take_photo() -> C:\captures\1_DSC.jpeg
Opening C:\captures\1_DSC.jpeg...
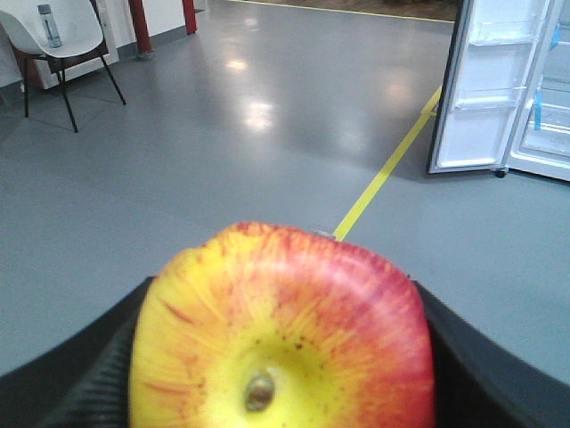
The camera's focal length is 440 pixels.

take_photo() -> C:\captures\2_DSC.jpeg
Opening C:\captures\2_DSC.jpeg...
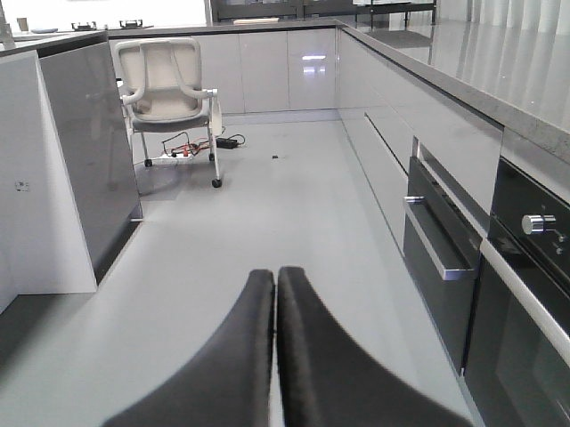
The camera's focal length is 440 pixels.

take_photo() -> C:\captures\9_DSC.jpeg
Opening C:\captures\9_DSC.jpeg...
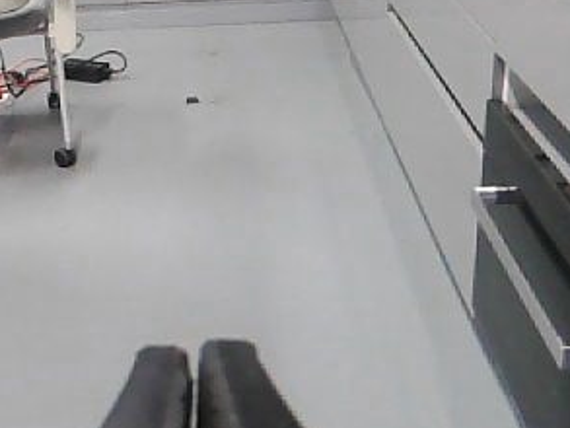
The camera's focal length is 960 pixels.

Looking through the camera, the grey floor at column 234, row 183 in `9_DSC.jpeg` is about 2.47m away.
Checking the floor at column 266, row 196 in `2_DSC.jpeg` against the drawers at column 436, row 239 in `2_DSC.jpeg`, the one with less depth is the drawers.
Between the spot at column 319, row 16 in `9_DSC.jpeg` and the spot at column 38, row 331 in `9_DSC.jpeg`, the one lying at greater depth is the spot at column 319, row 16 in `9_DSC.jpeg`.
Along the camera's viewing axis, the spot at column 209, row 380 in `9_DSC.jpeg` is 0.11m out.
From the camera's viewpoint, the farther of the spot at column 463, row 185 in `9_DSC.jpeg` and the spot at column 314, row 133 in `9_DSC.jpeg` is the spot at column 314, row 133 in `9_DSC.jpeg`.
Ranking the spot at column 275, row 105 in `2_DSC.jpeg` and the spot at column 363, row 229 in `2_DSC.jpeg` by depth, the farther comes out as the spot at column 275, row 105 in `2_DSC.jpeg`.
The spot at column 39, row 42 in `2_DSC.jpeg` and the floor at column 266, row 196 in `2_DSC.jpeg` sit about 1.36m from each other.
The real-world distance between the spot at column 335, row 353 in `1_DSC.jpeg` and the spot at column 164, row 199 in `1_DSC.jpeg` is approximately 2.11m.
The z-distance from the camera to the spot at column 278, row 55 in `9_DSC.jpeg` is 3.46m.
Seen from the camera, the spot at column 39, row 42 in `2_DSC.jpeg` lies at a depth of 1.43m.
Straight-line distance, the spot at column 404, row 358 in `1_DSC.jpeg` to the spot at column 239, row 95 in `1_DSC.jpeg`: 3.20m.
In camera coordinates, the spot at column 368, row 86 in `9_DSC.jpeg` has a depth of 2.99m.
